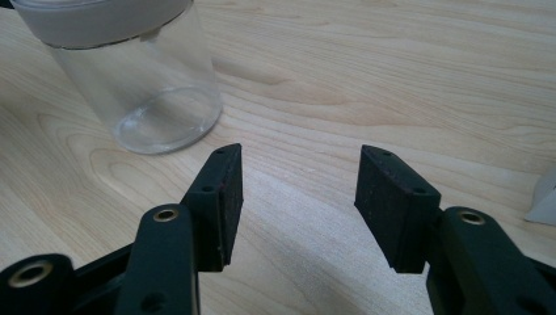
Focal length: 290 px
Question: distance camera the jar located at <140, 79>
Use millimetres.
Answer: roughly 142 millimetres

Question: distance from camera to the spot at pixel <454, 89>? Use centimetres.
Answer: roughly 20.0 centimetres

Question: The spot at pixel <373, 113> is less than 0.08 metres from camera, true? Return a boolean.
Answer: false

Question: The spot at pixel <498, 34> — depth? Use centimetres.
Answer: roughly 23.9 centimetres

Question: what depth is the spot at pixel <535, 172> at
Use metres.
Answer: roughly 0.153 metres

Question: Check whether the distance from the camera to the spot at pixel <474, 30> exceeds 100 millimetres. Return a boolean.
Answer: true

